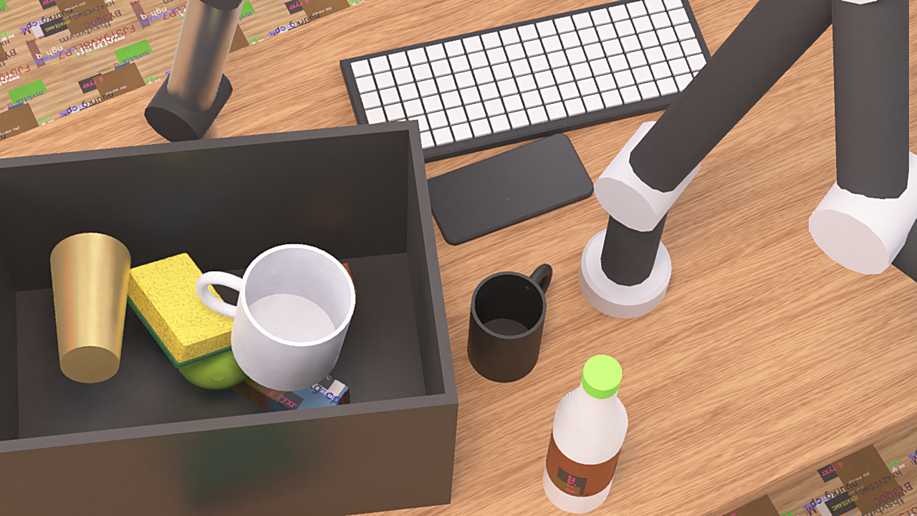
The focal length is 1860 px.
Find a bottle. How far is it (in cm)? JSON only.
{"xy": [586, 439], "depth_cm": 149.6}
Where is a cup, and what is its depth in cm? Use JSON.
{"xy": [89, 304], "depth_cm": 147.2}
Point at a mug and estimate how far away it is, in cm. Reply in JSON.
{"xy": [509, 316], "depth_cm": 170.6}
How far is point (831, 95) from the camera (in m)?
1.843
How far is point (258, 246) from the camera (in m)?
1.694
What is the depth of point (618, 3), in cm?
187.1
